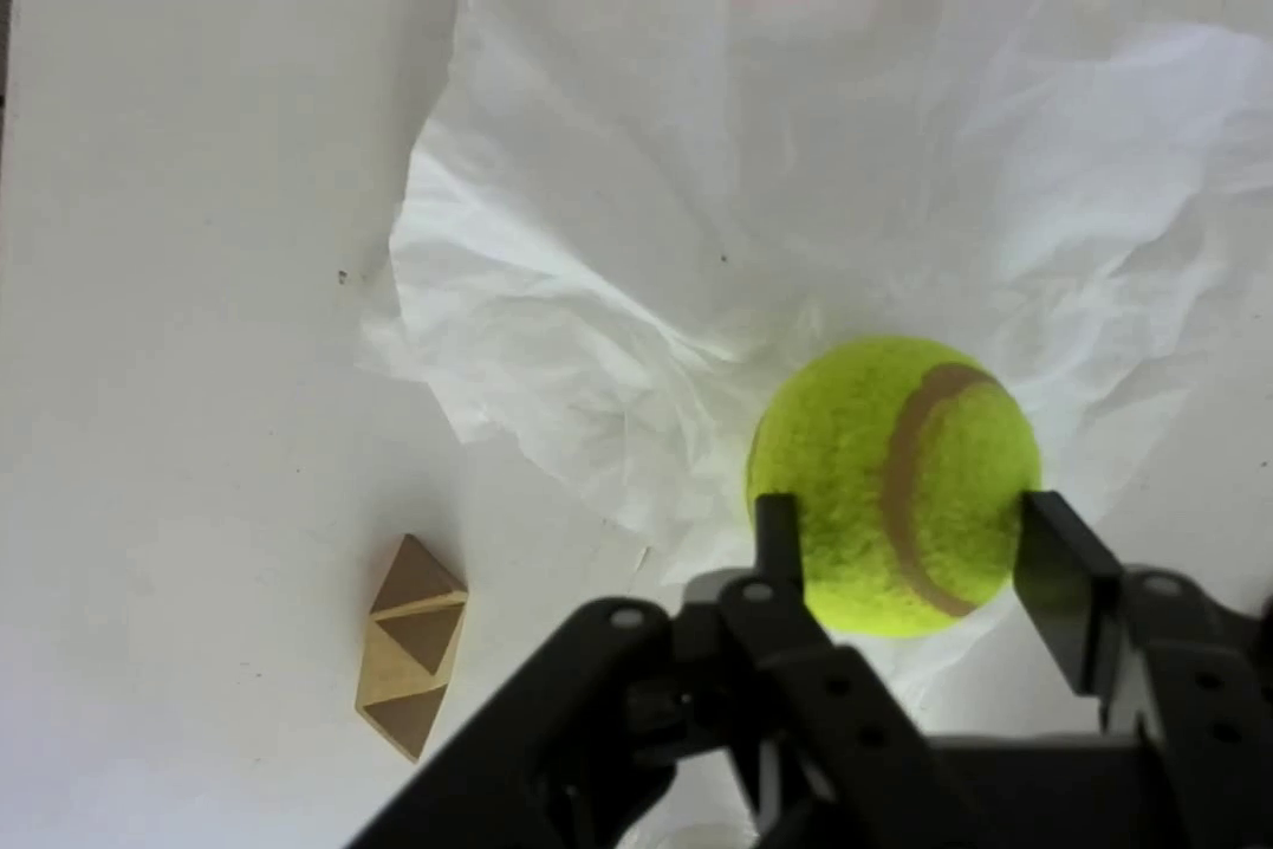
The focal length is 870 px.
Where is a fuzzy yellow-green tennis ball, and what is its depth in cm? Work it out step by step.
Location: (895, 435)
Endpoints: (826, 353), (972, 609)
Span in the image = sqrt((972 - 826)**2 + (609 - 353)**2) = 295 px
Real span ~ 5.8 cm
Distance from the camera = focal length * real span / span in the image = 870 * 5.8 / 295 = 17.1 cm
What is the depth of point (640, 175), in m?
0.206
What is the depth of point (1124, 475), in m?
0.238
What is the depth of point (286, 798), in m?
0.293
